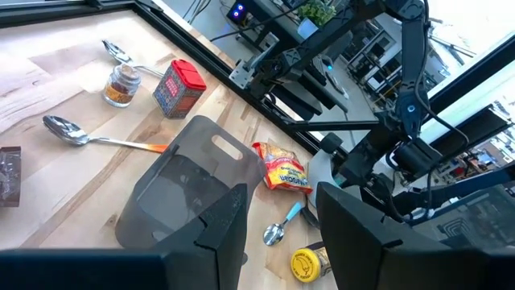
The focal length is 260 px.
> To put the small spice jar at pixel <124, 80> at the grey bin at pixel <195, 172>, which way in the frame must it move? Select up or down.
[A] up [B] down
B
> Considering only horizontal position, should the small spice jar be moved right or left to be centred in the frame?
[A] right [B] left
A
